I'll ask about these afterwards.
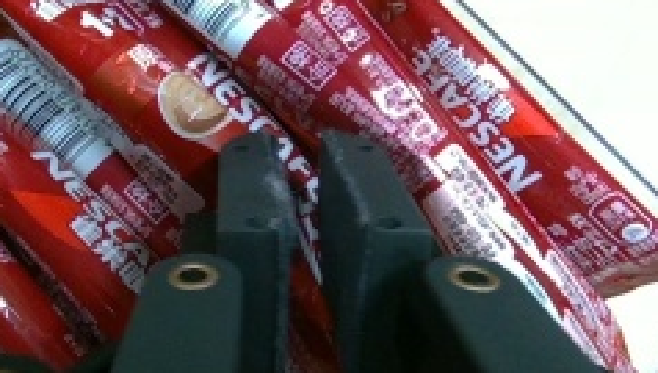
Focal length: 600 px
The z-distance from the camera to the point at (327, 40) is 11.9 cm.
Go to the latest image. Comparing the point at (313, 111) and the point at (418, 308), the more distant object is the point at (313, 111).
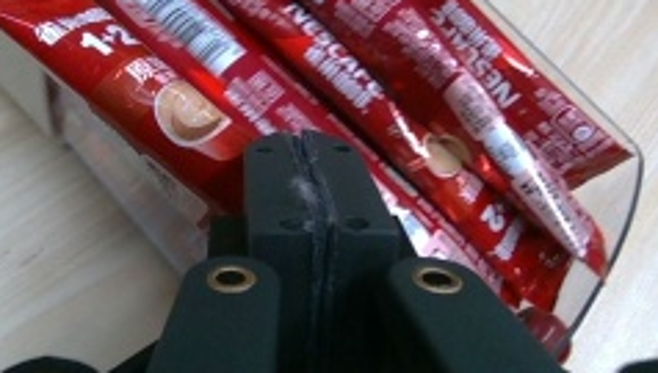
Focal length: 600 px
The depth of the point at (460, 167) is 18.2 cm.
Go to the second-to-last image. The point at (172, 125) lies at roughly 10.2 cm from the camera.
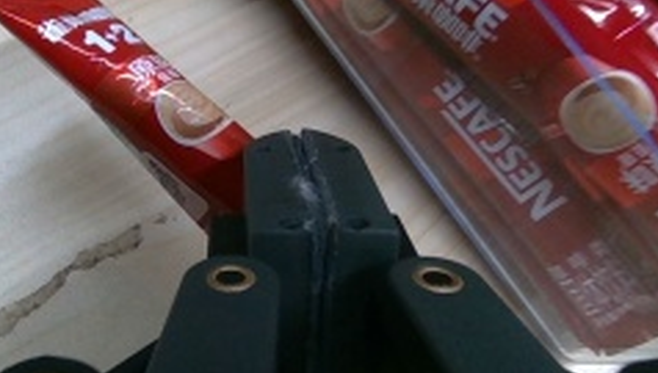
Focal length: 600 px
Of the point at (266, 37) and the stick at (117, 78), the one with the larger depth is the point at (266, 37).
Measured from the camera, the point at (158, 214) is 14.7 cm away.
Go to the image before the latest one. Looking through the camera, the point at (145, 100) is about 10.5 cm away.
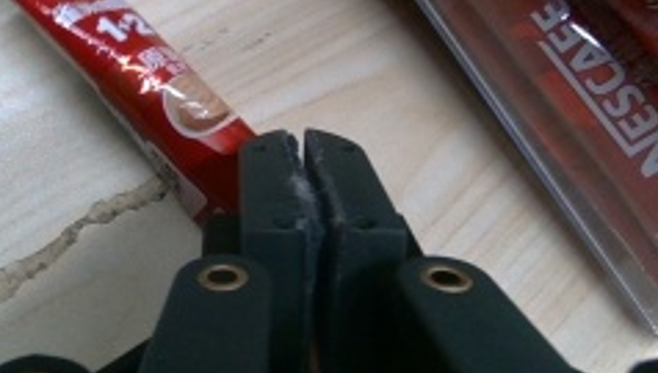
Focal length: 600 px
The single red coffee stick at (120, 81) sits 9.3 cm from the camera.
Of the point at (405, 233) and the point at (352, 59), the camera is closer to the point at (405, 233).
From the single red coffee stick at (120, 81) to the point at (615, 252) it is 10.8 cm.
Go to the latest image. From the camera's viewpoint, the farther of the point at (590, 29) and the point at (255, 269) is the point at (590, 29).
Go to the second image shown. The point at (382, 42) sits 17.7 cm from the camera.
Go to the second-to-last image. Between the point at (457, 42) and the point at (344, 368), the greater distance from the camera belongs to the point at (457, 42).
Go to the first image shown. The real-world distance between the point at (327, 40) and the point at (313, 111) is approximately 1.6 cm.
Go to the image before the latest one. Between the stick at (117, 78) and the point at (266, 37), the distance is 8.5 cm.
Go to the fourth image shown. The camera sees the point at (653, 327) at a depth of 14.1 cm.
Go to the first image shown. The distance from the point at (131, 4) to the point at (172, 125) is 3.3 cm.
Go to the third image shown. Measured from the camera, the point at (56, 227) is 13.7 cm away.
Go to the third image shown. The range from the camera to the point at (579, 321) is 15.4 cm.
